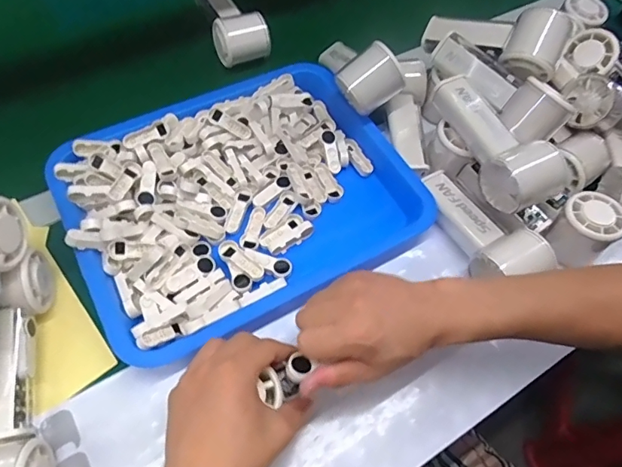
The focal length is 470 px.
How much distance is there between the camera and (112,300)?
0.41 metres

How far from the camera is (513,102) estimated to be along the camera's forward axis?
0.47 metres

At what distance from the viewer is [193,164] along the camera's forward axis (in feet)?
1.61

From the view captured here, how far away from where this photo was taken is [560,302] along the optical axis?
345 millimetres

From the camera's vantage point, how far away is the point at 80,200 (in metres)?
0.45

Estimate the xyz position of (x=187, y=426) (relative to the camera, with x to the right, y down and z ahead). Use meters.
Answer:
(-0.079, 0.123, 0.300)

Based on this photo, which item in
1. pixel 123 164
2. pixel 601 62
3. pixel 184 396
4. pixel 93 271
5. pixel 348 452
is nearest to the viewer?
pixel 184 396

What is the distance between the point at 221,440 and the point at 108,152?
1.046 ft

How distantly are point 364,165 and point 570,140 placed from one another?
22.2cm

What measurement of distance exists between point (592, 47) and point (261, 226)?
42.2 cm

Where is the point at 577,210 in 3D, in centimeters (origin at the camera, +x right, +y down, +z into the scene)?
(25.8, -2.2, 45.3)

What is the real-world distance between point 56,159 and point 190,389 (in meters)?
0.30

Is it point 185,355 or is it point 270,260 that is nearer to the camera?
point 185,355

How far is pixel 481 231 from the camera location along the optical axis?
45.8 cm

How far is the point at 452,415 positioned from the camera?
40.4 cm

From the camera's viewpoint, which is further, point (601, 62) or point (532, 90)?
point (601, 62)

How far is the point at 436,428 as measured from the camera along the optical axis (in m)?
0.40

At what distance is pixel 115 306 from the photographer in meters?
0.41

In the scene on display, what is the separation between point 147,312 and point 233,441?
17.0 centimetres

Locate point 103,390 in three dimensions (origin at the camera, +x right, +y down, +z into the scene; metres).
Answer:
(-0.175, 0.133, 0.396)

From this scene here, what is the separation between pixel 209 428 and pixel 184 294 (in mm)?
156

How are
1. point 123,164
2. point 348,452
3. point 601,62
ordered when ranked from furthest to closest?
point 601,62, point 123,164, point 348,452

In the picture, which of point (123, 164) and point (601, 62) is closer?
point (123, 164)
